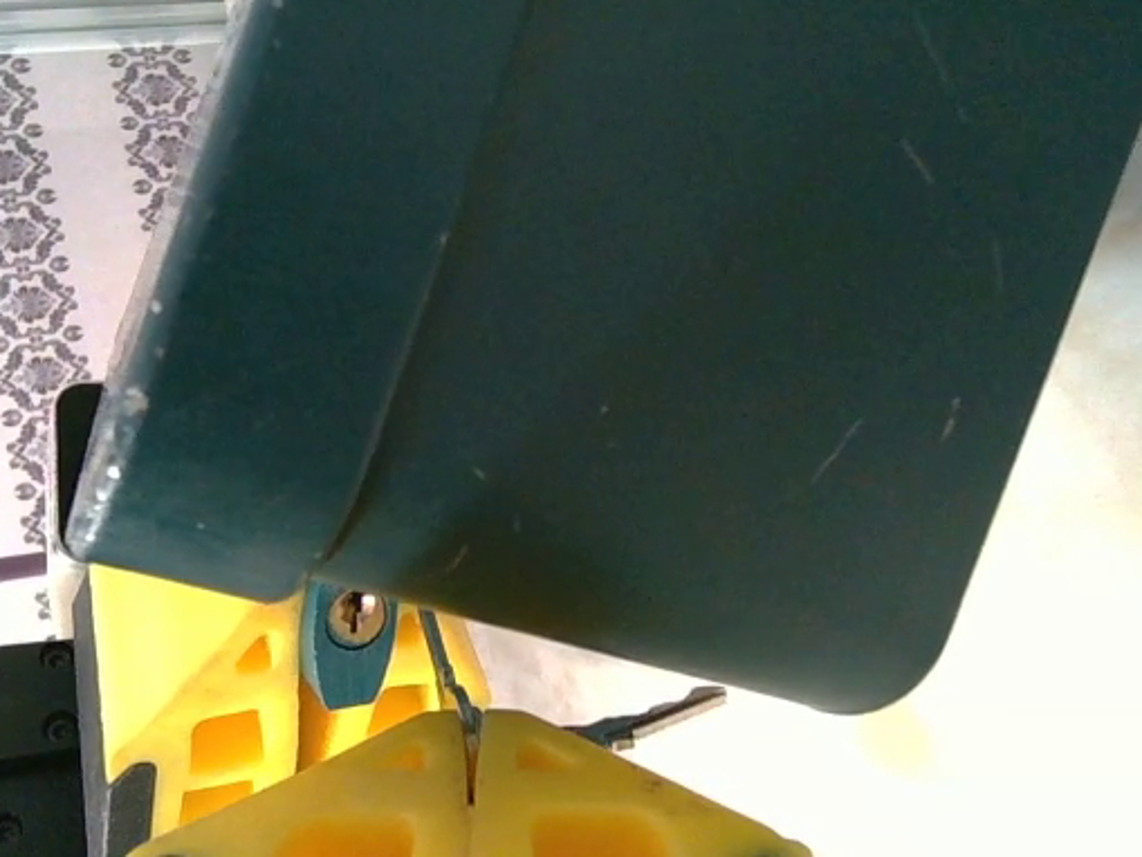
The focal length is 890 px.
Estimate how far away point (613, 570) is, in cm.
6.9
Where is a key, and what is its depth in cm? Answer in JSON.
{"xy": [447, 683], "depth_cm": 12.5}
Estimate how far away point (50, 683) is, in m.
0.168
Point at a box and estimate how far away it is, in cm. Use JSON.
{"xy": [741, 259], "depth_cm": 6.8}
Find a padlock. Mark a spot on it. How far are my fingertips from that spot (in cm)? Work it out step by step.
Where the fingertips would meet: pixel (475, 760), depth ≈ 9.3 cm
Padlock: pixel (344, 660), depth ≈ 11.6 cm
Ahead = object depth − fingertip depth = 11.6 − 9.3 = 2.3 cm
Right of the fingertips ≈ -1.7 cm
Down from the fingertips ≈ -0.5 cm
Straight-line distance = √(ahead² + right² + down²) = √(2.3² + (-1.7)² + (-0.5)²) = 2.9 cm
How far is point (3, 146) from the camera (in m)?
0.724
